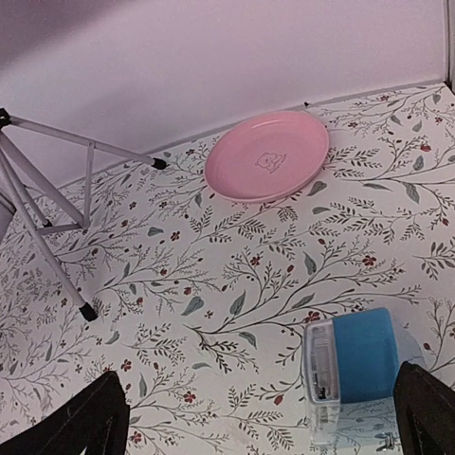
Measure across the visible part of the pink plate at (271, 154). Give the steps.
Actual size: about 19.5 cm
Edges: (207, 181), (327, 133)
Size in the image = sqrt((327 - 207)^2 + (181 - 133)^2) = 129 px
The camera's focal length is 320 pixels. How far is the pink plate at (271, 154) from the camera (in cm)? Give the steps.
Distance = focal length * actual size / size in the image = 320 * 19.5 / 129 = 48.4 cm
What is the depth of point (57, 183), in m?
0.744
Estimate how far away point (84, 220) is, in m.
0.512
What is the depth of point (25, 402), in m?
0.373
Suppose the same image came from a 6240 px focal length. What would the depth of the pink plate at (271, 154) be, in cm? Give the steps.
Distance = focal length * actual size / size in the image = 6240 * 19.5 / 129 = 943.3 cm
